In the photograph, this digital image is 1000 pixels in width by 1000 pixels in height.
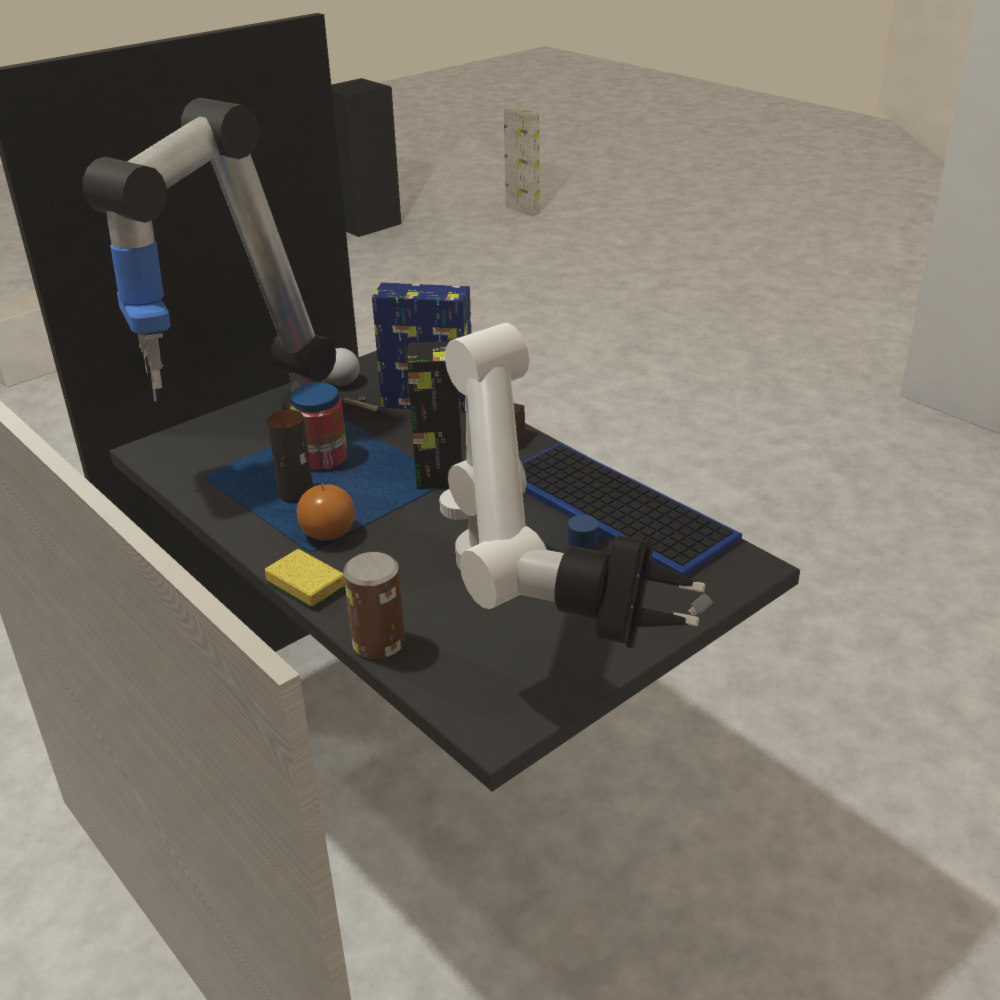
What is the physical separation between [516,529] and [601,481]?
45.2cm

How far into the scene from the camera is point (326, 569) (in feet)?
4.987

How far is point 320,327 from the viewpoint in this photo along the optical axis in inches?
85.32

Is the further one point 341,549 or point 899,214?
point 899,214

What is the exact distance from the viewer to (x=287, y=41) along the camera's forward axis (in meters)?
1.885

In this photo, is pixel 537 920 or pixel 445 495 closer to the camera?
pixel 445 495

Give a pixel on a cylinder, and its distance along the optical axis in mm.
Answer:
(583, 532), 1568 mm

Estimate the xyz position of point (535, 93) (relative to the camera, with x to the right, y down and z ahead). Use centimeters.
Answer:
(20.0, -228.9, 639.1)

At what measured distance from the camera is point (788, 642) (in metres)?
2.424

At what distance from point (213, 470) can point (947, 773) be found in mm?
1432

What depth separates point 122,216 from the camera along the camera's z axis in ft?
4.835

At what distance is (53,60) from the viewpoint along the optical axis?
1.656m

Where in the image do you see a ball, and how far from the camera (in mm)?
(344, 368), 1978 mm

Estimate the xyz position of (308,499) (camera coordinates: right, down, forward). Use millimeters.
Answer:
(-267, -1, 1582)

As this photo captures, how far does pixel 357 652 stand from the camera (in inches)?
55.46

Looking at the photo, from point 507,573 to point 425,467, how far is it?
49.5 cm

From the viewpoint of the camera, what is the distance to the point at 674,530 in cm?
159.4

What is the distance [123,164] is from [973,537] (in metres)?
2.126

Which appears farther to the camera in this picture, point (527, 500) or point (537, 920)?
point (537, 920)
